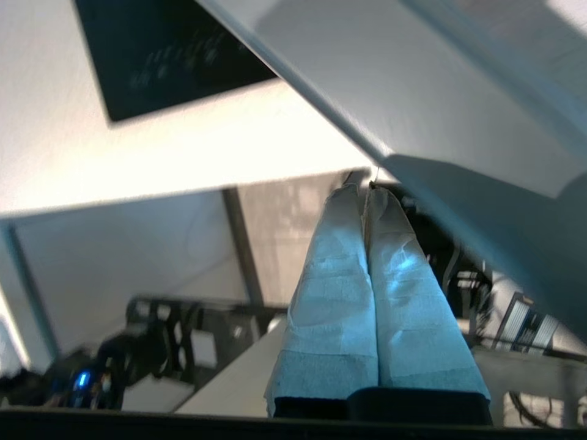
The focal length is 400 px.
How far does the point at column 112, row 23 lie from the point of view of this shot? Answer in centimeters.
46.9
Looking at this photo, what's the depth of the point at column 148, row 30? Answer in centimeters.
44.7
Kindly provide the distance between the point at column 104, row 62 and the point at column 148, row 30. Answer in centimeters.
8.6
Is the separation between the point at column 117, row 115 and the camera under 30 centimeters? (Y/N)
N.
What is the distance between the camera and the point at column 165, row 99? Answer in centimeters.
46.7
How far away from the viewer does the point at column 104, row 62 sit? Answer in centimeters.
49.5
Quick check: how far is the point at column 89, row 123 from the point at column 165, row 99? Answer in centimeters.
14.6
